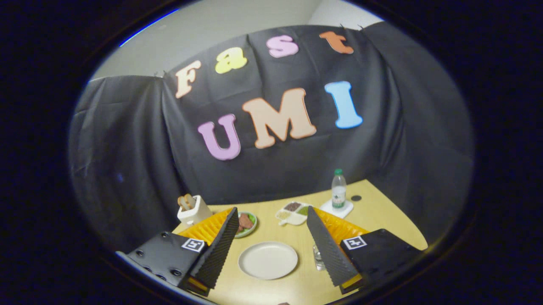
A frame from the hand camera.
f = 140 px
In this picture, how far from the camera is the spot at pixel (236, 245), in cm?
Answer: About 44.7 cm from the camera.
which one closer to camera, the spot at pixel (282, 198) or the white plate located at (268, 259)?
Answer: The white plate located at (268, 259).
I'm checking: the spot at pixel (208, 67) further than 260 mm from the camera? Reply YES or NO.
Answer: YES
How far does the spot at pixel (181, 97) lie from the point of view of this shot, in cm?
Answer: I'd estimate 69.1 cm.
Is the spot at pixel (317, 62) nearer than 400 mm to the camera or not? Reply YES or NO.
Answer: NO
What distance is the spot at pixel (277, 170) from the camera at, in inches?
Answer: Roughly 30.0 in.
